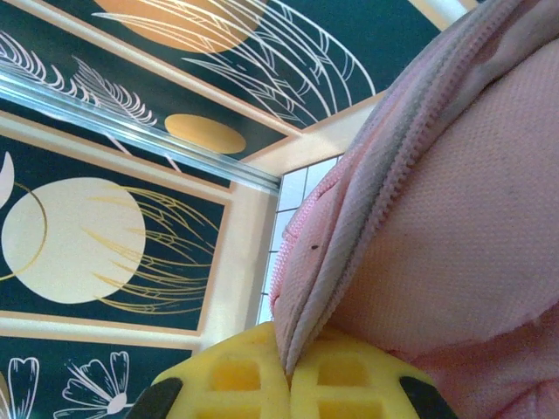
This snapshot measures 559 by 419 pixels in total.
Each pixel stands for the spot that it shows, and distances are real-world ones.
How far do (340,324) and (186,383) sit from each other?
45 millimetres

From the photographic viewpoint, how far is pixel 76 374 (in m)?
0.665

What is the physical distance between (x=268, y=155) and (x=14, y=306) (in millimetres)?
575

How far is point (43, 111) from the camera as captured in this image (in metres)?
0.671

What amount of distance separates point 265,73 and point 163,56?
0.151 meters

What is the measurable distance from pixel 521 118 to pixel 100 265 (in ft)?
2.528

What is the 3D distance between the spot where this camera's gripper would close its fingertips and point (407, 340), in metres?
0.032

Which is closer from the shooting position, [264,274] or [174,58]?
[174,58]

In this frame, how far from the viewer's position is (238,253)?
2.886 ft

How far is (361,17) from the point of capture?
0.372 metres

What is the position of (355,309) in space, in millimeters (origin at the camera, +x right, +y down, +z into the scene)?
(20, 25, 90)

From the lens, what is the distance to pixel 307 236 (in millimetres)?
75

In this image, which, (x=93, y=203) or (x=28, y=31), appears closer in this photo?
(x=28, y=31)

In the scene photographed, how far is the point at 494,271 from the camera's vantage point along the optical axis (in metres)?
0.080

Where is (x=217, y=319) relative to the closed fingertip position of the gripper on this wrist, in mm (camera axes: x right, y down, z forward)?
(-152, 221, 739)

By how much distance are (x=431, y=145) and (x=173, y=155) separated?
2.576 ft

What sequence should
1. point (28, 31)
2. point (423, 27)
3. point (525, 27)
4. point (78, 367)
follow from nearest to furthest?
point (525, 27)
point (423, 27)
point (28, 31)
point (78, 367)

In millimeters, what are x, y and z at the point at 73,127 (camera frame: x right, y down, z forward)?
(-420, -176, 700)

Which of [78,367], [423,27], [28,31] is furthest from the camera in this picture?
[78,367]

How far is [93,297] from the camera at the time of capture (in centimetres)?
69.3

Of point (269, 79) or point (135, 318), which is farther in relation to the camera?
point (135, 318)

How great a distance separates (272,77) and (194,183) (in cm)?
40.1

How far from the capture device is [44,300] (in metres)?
0.647

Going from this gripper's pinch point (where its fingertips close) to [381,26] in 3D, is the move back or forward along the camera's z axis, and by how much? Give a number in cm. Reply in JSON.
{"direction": "forward", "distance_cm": 28.7}

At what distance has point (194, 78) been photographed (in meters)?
0.545

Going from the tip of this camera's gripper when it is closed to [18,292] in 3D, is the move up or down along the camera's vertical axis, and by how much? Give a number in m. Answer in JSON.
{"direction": "down", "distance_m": 0.112}

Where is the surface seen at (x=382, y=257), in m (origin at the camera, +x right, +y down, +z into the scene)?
(0.025, 0.011, 0.083)
